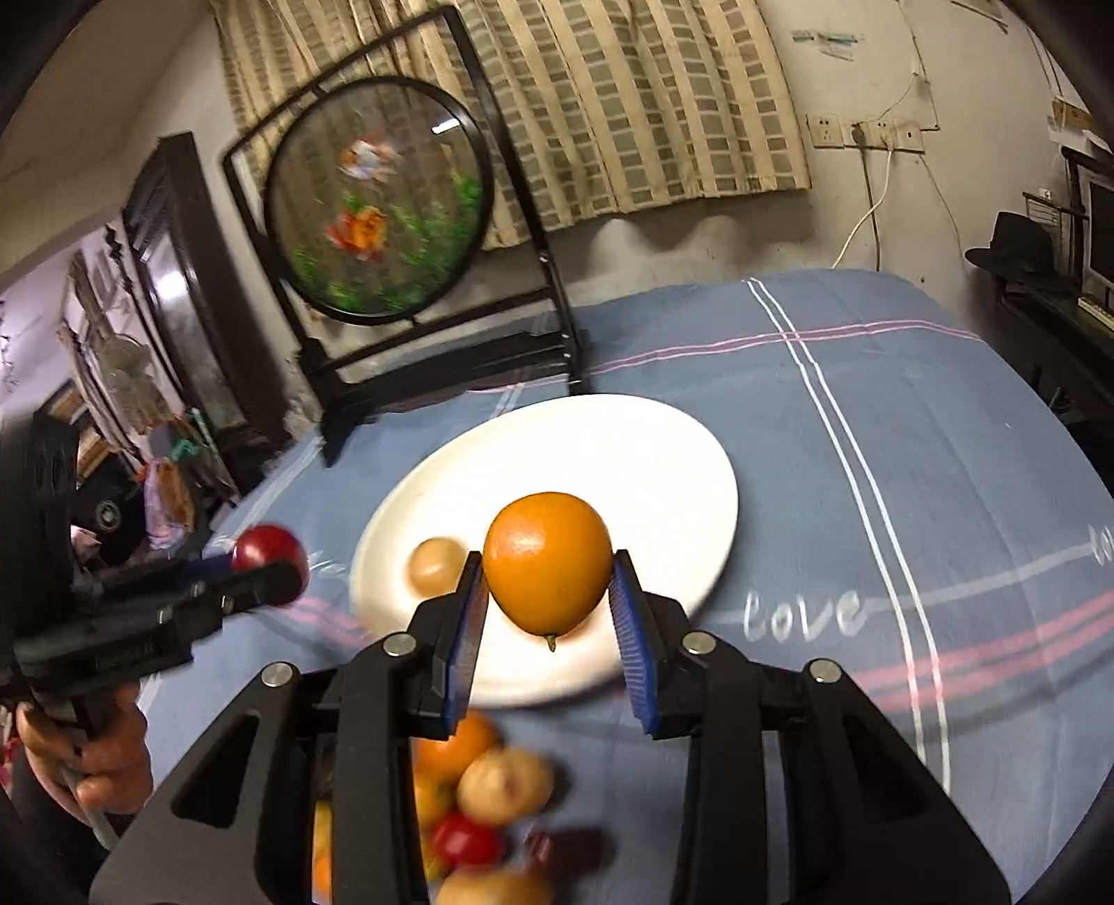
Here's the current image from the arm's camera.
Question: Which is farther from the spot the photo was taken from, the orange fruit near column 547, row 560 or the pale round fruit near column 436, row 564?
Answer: the pale round fruit

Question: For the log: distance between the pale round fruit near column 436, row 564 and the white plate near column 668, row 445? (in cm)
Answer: about 17.2 cm

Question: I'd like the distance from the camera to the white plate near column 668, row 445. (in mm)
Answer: about 289 mm

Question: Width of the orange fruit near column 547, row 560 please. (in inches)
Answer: about 1.4 in

